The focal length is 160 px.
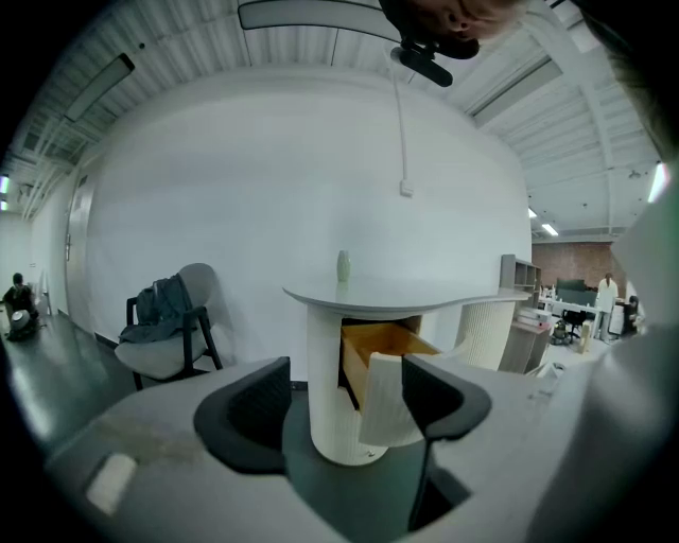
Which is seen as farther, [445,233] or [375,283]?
[445,233]

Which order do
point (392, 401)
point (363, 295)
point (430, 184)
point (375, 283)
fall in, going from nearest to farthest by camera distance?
point (392, 401)
point (363, 295)
point (375, 283)
point (430, 184)

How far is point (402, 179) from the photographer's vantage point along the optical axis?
34.91 inches

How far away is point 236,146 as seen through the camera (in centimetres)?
70.7

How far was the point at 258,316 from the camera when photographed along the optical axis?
2.625 feet

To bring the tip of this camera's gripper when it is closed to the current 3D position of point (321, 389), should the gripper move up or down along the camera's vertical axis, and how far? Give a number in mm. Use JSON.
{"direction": "down", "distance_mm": 294}

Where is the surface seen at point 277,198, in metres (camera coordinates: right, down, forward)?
(-0.354, -0.406, 0.778)

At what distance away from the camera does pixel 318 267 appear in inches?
32.98

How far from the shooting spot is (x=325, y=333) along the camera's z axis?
0.39 metres

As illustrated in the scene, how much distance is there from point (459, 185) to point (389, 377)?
140.6 cm

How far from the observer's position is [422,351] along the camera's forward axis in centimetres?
37.2

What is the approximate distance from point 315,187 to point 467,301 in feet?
2.82

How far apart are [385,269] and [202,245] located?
106.1cm

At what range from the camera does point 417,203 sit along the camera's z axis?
914mm

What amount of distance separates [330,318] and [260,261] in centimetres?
59.9

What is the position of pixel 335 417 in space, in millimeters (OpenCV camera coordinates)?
(-23, 440, 393)

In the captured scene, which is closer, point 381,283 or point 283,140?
point 381,283

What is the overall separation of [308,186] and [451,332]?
4.588 ft

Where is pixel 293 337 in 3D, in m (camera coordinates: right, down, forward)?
(-0.279, 0.358, 0.839)

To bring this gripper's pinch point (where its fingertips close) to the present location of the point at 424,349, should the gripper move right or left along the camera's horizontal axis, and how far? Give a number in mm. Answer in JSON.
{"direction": "right", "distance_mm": 204}

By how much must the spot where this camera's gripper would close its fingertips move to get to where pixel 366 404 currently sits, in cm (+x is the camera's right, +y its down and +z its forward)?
(2.9, 15.7, 10.5)

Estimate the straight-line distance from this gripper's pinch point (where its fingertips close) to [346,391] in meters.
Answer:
0.36

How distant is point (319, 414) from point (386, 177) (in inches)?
47.25

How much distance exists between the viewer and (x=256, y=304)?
2.607 ft

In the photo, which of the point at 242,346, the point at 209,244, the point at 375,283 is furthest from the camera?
the point at 242,346

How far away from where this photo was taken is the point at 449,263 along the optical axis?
0.98 m
